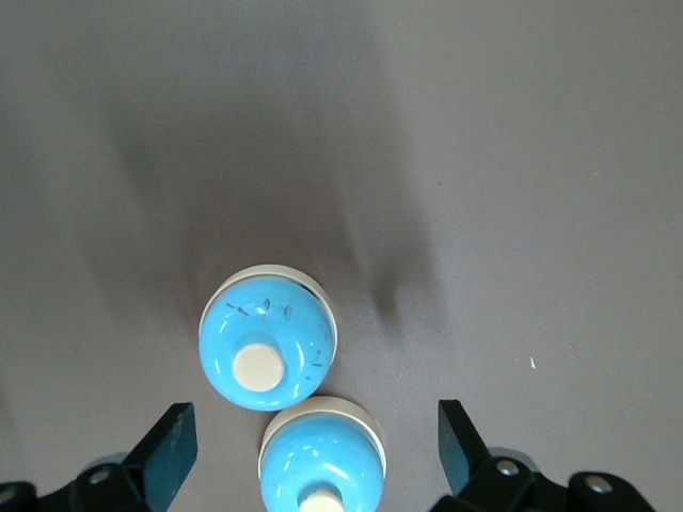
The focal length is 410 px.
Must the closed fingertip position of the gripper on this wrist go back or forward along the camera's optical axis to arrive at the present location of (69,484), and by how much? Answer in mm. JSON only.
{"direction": "back", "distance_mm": 63}

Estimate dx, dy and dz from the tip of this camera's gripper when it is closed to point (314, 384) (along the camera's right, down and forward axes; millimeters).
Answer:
(-2, -7, 8)

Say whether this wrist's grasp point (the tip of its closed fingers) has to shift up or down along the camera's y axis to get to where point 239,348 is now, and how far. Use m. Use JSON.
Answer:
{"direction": "up", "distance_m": 0.025}

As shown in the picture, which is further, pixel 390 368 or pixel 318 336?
pixel 390 368

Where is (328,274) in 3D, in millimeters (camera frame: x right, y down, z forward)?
(-8, 8, 197)

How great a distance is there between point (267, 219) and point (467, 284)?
0.330ft

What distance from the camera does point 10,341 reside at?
0.641 ft

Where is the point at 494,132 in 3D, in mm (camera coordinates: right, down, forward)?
(69, -58, 189)

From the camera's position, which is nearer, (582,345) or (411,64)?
(411,64)

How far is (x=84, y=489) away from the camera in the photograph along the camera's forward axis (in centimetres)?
9.8

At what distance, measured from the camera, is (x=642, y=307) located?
204 mm

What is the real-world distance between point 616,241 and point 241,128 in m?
0.186

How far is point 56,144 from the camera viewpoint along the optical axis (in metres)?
0.183

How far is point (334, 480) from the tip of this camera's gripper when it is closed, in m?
0.035

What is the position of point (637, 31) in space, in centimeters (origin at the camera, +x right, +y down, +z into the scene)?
(13.2, -10.2, 18.4)

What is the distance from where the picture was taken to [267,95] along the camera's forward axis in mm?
183

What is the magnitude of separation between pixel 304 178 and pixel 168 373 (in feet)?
0.381

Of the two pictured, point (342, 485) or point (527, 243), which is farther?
point (527, 243)

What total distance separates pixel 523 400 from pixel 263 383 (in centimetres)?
13.6

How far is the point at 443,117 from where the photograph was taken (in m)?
0.187

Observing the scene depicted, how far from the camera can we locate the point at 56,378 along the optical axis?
0.199 meters

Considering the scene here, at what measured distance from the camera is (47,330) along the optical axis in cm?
19.5

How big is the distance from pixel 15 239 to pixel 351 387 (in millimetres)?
173

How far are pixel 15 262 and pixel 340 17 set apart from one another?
0.186 meters

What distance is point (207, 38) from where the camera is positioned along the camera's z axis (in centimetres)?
17.9
